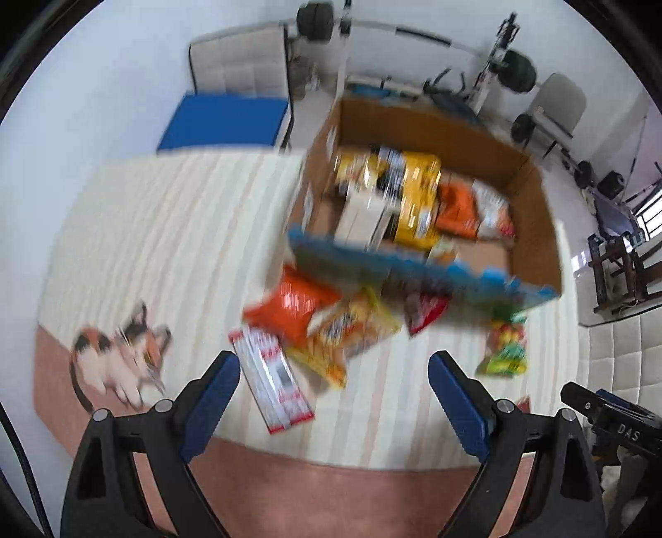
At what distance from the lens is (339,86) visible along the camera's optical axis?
4.634ft

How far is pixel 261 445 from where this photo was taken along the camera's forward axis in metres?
0.266

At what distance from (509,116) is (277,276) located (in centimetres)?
241.0

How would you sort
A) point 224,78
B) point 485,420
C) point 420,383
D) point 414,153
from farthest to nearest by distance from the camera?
point 224,78 → point 414,153 → point 420,383 → point 485,420

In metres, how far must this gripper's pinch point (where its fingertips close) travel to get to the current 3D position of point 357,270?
0.158

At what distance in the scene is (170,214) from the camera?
1.219 feet

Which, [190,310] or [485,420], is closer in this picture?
[485,420]

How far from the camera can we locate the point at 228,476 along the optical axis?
24.7cm

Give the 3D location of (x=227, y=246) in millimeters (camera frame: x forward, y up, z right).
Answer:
(353, 49, -158)

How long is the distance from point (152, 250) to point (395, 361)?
0.416 m

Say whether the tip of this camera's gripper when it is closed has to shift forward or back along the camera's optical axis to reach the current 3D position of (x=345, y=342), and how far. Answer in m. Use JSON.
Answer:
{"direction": "forward", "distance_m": 0.140}

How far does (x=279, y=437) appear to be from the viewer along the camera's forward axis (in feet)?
0.890

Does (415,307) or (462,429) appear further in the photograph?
(415,307)

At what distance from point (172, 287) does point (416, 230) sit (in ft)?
1.190

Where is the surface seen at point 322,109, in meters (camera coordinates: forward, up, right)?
(1.480, 1.177, -0.081)

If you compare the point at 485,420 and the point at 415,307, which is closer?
the point at 485,420

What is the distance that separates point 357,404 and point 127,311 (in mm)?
384

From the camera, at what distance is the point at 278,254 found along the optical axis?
0.350 metres

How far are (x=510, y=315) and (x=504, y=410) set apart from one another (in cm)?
31.8

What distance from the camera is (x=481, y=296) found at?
0.268 meters

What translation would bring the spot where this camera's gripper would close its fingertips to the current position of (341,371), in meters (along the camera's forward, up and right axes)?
(0.140, -0.067, 0.008)

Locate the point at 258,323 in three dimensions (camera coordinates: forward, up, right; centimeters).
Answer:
(29.5, -5.4, -9.2)

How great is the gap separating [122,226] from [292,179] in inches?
13.89

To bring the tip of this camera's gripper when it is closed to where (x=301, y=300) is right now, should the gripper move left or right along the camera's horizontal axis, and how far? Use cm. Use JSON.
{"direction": "left", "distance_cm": 3.8}

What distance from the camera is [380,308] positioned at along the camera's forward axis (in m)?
0.300

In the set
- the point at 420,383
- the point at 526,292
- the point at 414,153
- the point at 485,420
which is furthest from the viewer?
the point at 414,153

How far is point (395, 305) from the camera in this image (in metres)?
0.328
